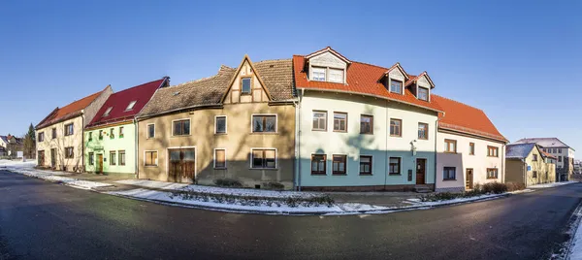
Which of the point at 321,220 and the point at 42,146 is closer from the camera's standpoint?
the point at 321,220

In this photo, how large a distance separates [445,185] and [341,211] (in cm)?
1665

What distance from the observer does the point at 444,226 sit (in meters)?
9.69

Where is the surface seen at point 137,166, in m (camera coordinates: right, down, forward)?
(-13.99, 3.31, 24.31)

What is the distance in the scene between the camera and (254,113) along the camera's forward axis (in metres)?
18.7

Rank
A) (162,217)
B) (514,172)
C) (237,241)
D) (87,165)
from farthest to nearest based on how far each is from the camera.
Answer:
(514,172), (87,165), (162,217), (237,241)

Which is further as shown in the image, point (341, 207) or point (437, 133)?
point (437, 133)

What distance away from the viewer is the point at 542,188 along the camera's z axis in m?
32.8

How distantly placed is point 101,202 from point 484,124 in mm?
36573

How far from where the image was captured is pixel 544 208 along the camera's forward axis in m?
15.4

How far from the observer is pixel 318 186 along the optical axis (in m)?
18.0

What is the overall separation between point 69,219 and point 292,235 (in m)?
7.70

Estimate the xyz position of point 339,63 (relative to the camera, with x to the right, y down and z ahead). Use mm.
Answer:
(3429, -4745, 19078)

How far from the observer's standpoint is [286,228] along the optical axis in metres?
8.97

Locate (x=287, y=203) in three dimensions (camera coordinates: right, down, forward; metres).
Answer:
(-0.16, 3.56, 12.98)

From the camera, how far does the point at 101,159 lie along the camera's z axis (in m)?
29.0

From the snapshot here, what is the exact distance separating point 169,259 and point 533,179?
52026 mm

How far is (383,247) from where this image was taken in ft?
23.3

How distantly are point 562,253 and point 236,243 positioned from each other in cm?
872

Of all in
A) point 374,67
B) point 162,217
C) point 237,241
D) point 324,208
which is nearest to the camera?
point 237,241

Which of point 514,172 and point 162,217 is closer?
point 162,217

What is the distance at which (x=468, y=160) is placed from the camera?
87.4 ft

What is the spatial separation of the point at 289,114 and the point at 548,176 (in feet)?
183
